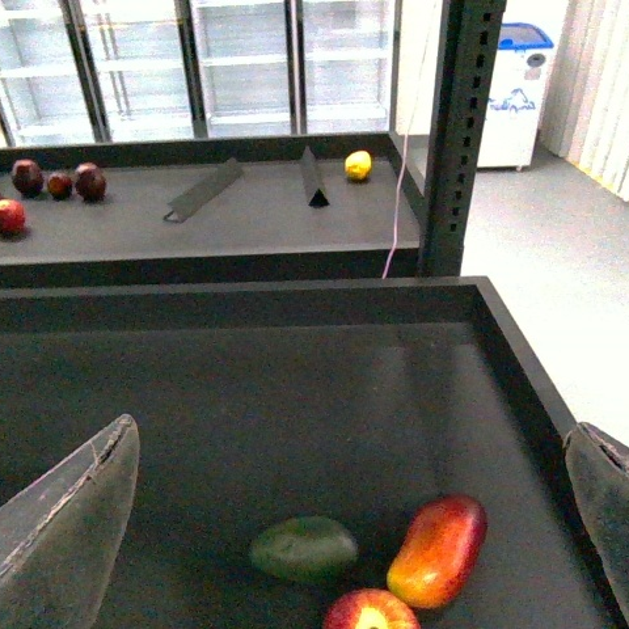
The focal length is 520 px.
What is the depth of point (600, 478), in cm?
8.9
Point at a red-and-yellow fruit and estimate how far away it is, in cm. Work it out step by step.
Location: (430, 570)
Endpoints: (407, 535), (473, 567)
Size in the image = √((473 − 407)² + (567 − 535)²) = 73 px
Physical size ≈ 6.2 cm
Distance = focal length × physical size / size in the image = 520 × 6.2 / 73 = 44.2 cm
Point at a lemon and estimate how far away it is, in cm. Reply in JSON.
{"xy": [357, 167], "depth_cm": 134.7}
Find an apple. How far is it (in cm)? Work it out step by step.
Location: (363, 608)
Endpoints: (330, 608), (409, 608)
Size in the image = 409 − 330 = 79 px
Physical size ≈ 6.2 cm
Distance = focal length × physical size / size in the image = 520 × 6.2 / 79 = 40.8 cm
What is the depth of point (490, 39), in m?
0.65
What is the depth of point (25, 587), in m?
0.07
